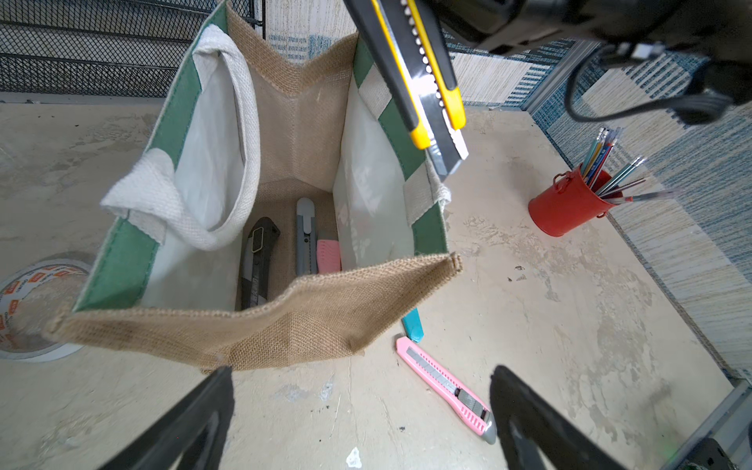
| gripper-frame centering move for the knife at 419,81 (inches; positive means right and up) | [1.0, 3.5] |
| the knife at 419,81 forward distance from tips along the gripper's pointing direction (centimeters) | 7.9 |
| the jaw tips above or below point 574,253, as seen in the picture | below |
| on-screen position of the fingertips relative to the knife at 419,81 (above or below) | below |
